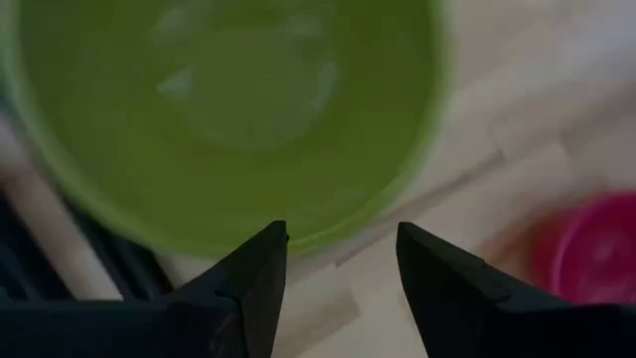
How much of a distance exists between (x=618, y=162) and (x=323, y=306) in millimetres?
273

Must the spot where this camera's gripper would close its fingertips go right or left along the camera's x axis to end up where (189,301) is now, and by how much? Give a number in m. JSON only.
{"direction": "left", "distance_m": 0.033}

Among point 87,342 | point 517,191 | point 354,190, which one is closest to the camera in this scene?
point 87,342

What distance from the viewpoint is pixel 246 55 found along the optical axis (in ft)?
0.70

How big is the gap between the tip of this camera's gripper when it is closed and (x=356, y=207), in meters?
0.06

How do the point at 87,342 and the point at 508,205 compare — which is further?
the point at 508,205

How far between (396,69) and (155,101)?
148mm

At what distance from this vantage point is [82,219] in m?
0.20

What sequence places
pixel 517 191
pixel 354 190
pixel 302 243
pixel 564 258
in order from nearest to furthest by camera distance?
pixel 302 243, pixel 354 190, pixel 564 258, pixel 517 191

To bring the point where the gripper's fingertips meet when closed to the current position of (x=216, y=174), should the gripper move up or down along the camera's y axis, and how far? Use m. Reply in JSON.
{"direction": "up", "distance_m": 0.024}

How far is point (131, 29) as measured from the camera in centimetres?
19.4

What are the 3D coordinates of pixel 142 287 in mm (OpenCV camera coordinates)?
(-113, 67, 202)

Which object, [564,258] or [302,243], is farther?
[564,258]

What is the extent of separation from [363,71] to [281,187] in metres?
0.09

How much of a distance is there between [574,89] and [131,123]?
33.0 centimetres

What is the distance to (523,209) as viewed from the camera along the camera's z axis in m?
0.25

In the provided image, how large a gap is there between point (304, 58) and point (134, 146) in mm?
121

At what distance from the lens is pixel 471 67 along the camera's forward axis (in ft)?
0.80

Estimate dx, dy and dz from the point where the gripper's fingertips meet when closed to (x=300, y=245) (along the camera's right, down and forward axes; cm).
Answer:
(-2.0, 1.1, 4.4)

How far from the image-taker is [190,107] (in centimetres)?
20.7

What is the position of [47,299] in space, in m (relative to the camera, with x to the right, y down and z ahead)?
(-0.161, 0.069, 0.188)

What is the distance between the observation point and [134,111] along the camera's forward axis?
0.19 metres

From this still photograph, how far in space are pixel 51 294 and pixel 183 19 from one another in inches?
7.37

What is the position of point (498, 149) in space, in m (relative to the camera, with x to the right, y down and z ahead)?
(0.138, -0.025, 0.249)

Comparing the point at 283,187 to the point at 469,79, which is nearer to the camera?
the point at 283,187

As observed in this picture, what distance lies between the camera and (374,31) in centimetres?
18.9

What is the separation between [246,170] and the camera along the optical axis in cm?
20.8
